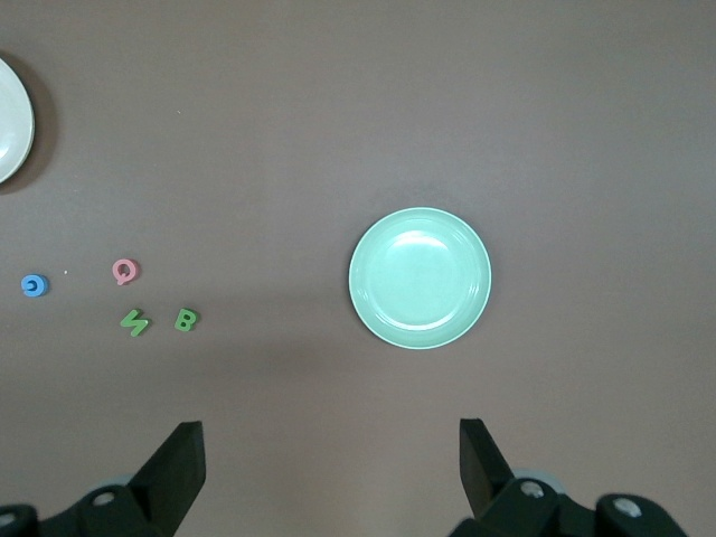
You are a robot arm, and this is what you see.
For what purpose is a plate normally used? Serving or holding food
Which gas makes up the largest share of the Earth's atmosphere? Nitrogen
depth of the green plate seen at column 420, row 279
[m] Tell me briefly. Approximately 0.616 m.
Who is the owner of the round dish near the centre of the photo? The photo does not show who owns the dish.
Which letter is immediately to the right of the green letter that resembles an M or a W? The green letter B
